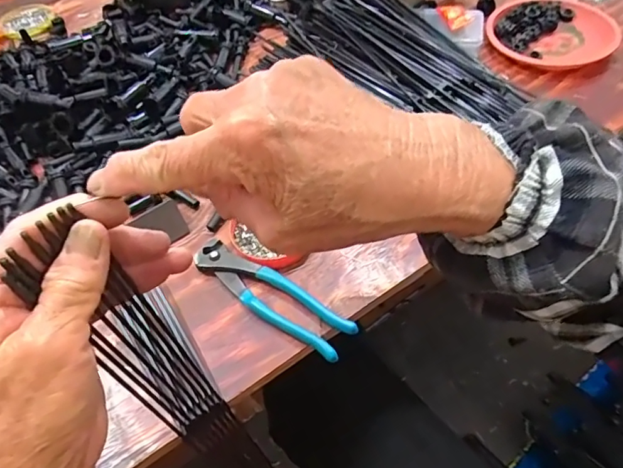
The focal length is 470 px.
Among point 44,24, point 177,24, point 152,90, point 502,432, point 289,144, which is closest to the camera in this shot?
point 289,144

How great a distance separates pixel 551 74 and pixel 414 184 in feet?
1.675

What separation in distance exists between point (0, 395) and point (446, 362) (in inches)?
43.37

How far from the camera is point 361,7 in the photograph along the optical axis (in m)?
0.608

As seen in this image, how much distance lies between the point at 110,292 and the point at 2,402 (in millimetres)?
76

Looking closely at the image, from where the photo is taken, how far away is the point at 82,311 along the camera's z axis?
200 millimetres

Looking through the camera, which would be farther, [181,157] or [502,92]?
[502,92]

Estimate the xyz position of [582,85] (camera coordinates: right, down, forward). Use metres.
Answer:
(0.325, -0.177, 0.566)

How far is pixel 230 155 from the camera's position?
0.172 meters

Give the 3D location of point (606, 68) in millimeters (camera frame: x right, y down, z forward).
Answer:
(367, -206, 588)

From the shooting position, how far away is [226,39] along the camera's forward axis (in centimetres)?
66.3

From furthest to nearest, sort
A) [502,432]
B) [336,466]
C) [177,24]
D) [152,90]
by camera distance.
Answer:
[502,432], [177,24], [152,90], [336,466]

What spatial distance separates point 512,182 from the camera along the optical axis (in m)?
0.194

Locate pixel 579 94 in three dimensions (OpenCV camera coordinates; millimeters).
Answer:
(316, -164, 556)

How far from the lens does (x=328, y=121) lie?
0.179 meters

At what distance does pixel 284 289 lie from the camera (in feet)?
1.374

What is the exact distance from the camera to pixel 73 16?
0.773 m

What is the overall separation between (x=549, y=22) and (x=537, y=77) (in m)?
0.098

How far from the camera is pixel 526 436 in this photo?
1.048 meters

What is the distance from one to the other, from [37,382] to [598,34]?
0.720m

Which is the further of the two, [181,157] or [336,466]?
[336,466]

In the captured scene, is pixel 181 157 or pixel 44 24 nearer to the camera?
pixel 181 157

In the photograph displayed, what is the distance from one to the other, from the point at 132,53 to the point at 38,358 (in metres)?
0.527
